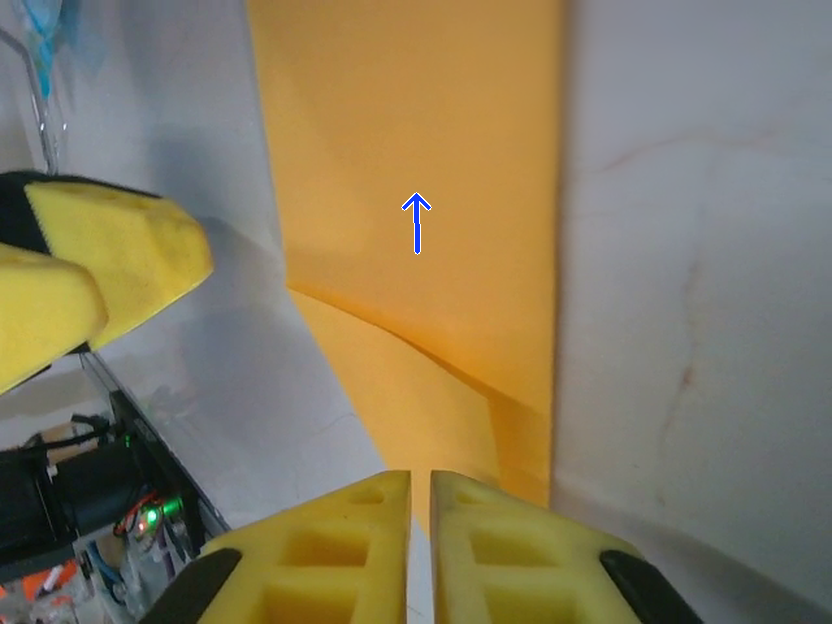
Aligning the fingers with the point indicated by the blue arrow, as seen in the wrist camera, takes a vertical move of 4.5 centimetres up.
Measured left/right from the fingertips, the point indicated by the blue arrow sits 0.1 centimetres left.
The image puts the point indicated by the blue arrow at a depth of 11.1 centimetres.
